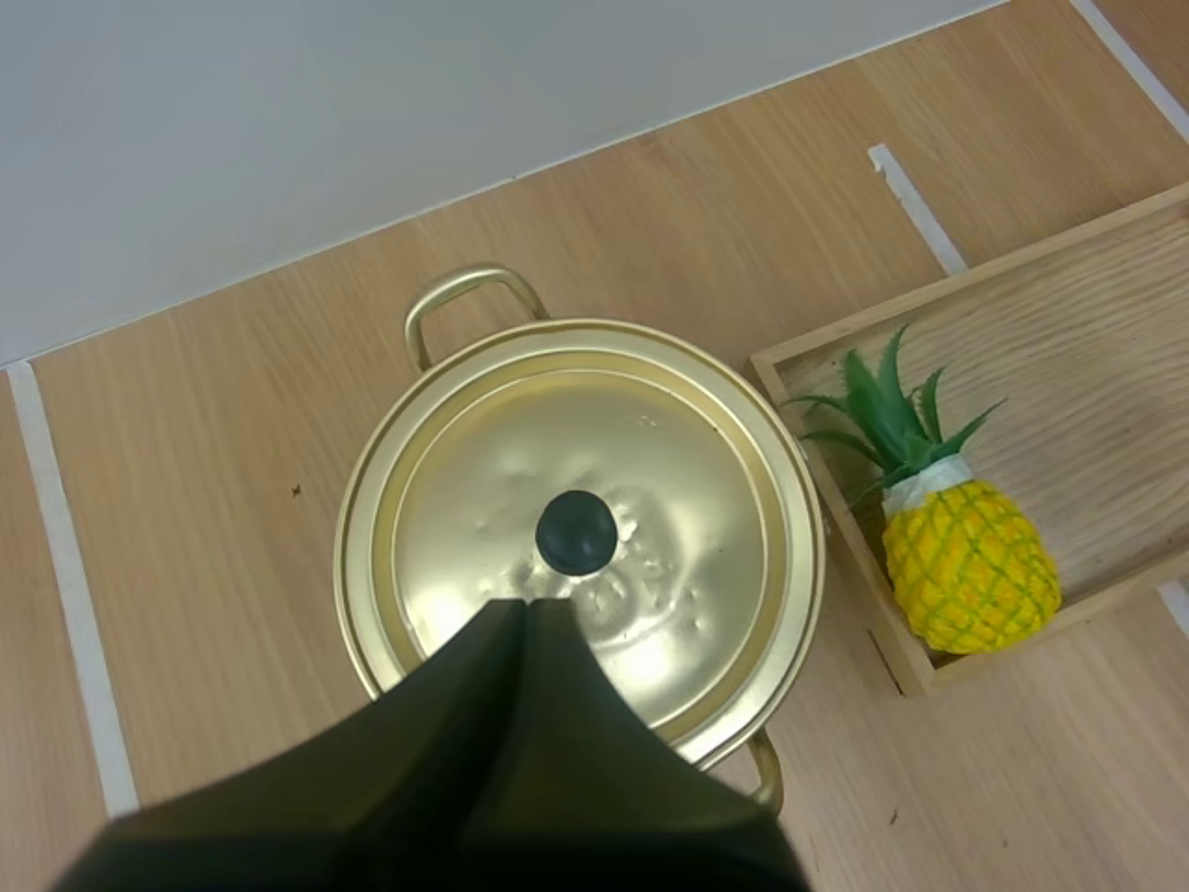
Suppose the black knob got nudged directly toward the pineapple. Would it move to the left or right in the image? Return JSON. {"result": "right"}
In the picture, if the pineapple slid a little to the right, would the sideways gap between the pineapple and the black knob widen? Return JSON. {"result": "yes"}
